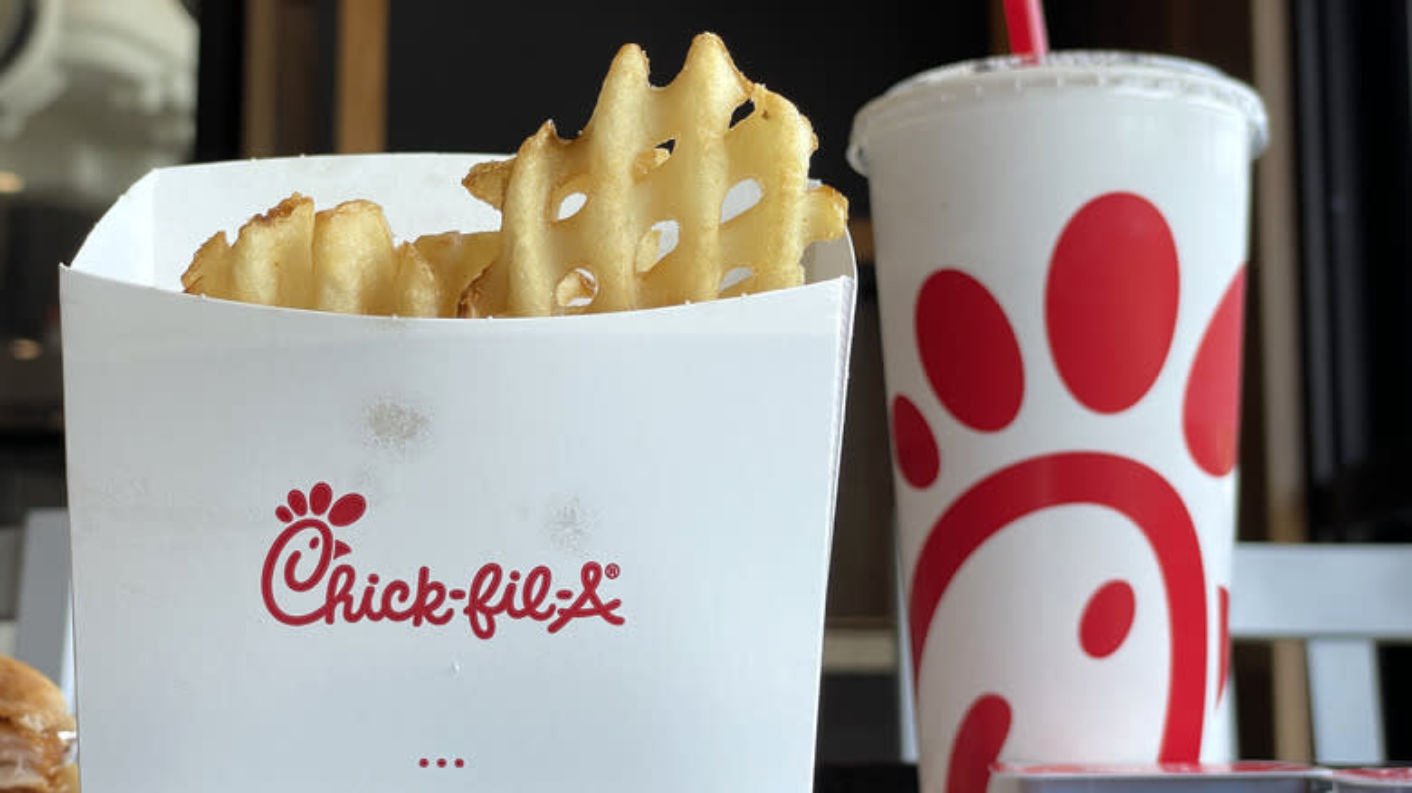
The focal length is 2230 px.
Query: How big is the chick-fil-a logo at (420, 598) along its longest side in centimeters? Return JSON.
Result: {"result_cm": 5.5}
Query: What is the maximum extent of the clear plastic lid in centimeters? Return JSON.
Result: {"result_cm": 8.8}
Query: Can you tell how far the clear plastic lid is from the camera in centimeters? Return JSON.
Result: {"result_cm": 48.8}
